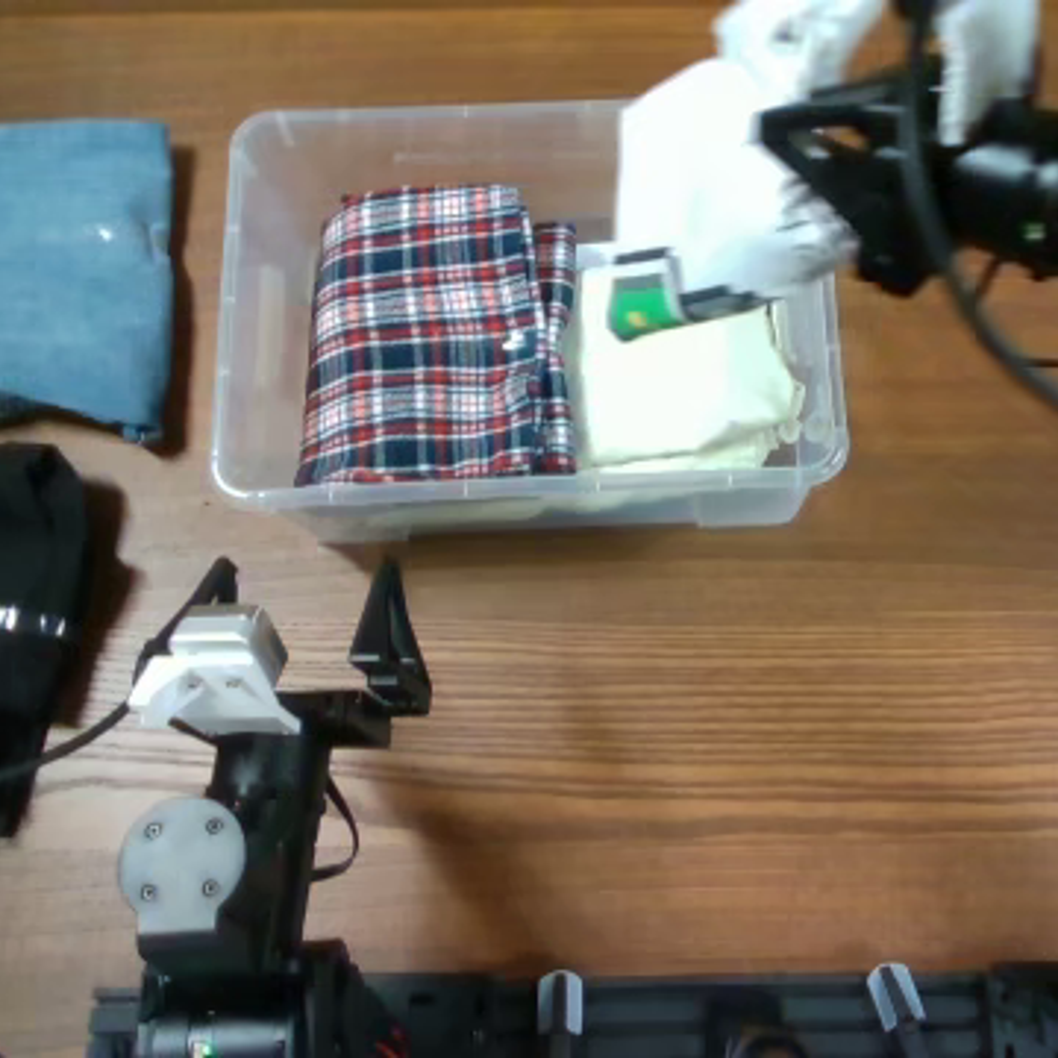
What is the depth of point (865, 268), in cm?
53.9
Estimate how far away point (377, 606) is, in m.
0.710
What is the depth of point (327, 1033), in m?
0.658
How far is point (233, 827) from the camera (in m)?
0.595
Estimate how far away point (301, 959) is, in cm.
64.9
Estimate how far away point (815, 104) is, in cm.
55.0
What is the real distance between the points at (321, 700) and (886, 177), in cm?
39.0
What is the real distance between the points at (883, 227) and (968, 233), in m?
0.036
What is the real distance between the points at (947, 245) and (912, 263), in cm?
3.0
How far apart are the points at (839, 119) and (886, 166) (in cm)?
5.4
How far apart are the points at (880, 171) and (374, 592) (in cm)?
36.5
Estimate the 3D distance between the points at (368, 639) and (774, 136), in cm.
32.5
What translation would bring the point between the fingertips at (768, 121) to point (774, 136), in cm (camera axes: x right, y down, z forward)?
0.2, 0.8, -0.5
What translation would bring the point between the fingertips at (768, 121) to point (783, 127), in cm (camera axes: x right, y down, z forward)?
0.6, 0.6, -1.2
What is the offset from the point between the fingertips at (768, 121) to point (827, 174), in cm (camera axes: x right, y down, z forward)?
2.4, 2.7, -1.5
